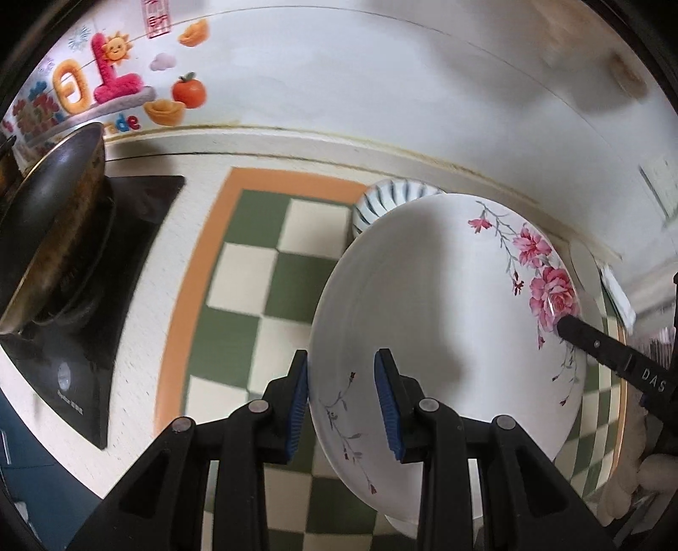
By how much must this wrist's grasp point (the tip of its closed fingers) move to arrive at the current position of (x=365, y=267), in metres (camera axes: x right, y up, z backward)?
(0.014, 0.045, -0.008)

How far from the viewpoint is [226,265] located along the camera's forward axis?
27.2 cm

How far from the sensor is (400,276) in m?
0.155

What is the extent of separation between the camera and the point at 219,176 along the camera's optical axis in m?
0.314

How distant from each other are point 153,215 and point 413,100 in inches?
14.98

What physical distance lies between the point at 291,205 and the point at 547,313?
296 millimetres

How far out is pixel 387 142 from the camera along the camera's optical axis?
323 millimetres

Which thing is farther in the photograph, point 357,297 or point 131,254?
point 131,254

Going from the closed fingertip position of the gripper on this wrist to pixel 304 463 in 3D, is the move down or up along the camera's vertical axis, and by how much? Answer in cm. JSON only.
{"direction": "down", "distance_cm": 14.0}

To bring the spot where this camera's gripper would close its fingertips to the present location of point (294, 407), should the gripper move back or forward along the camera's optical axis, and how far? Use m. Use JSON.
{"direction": "back", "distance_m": 0.050}

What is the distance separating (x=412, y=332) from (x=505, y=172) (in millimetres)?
346

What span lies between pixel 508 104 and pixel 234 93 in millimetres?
368

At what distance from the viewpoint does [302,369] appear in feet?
0.334

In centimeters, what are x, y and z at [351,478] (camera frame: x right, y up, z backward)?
(0.5, -9.0, -9.8)

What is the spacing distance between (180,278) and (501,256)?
1.054ft

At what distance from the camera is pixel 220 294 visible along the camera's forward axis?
0.851ft

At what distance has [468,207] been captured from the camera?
0.497ft

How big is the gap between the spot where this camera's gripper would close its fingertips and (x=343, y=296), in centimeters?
3.0

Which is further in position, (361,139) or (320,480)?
(361,139)

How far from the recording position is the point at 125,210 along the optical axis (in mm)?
277

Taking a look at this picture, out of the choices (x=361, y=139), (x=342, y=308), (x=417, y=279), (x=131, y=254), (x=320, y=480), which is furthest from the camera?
(x=361, y=139)

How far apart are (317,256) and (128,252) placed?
261 mm

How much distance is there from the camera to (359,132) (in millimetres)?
317

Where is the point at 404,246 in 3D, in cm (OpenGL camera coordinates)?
(3.8, 2.4, -15.2)

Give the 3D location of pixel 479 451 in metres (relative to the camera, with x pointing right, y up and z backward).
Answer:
(0.044, -0.052, -0.061)

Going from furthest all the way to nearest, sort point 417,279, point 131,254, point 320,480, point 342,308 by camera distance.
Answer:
point 131,254 > point 320,480 > point 417,279 > point 342,308

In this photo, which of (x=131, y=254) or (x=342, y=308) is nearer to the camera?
(x=342, y=308)
